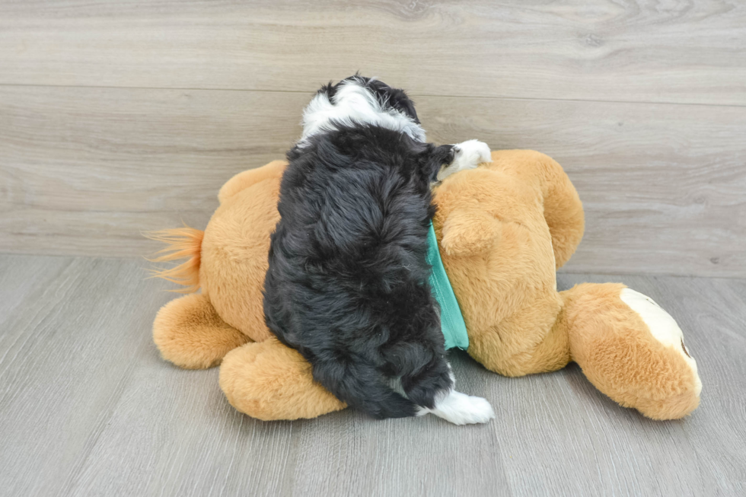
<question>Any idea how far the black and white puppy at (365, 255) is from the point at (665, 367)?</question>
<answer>Around 29.3 cm.</answer>
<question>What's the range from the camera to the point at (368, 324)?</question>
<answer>Around 52.6 cm.</answer>
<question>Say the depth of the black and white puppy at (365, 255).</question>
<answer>Around 52.5 cm.</answer>
